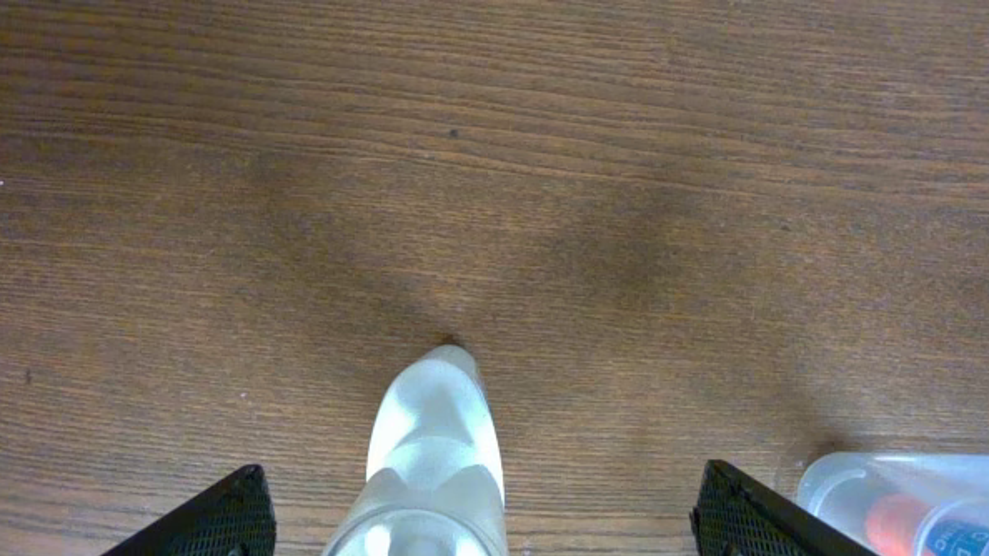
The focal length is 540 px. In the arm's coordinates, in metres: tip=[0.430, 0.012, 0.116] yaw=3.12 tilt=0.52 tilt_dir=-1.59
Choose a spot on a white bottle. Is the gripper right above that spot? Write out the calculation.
White bottle: pixel (415, 548)
Spot straight below the gripper: (483, 491)
Offset right in the image ≈ -0.010 m
Offset up in the image ≈ -0.003 m
Image right, in the arm's axes = (cos(yaw), sin(yaw)) = (cos(3.12), sin(3.12)) = (-1.000, 0.022)
Image up, in the arm's axes = (-sin(yaw), cos(yaw)) = (-0.022, -1.000)
Move = offset right * image right + offset up * image up = -0.010 * (-1.000, 0.022) + (-0.003) * (-0.022, -1.000) = (0.010, 0.003) m
New position = tip + move = (0.430, 0.012) + (0.010, 0.003) = (0.440, 0.015) m
Length of the move = sqrt(0.010^2 + 0.003^2) = 0.010 m
Lined up (within 0.02 m)? 0.010 < 0.02, so yes
